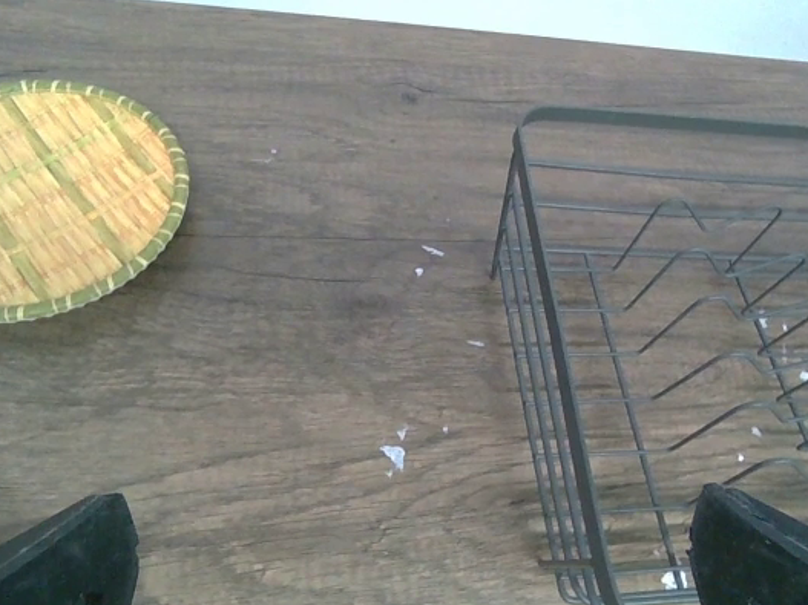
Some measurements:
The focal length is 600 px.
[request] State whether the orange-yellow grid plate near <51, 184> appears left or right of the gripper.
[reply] left
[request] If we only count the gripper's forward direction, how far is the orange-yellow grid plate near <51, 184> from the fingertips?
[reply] 29.5 cm
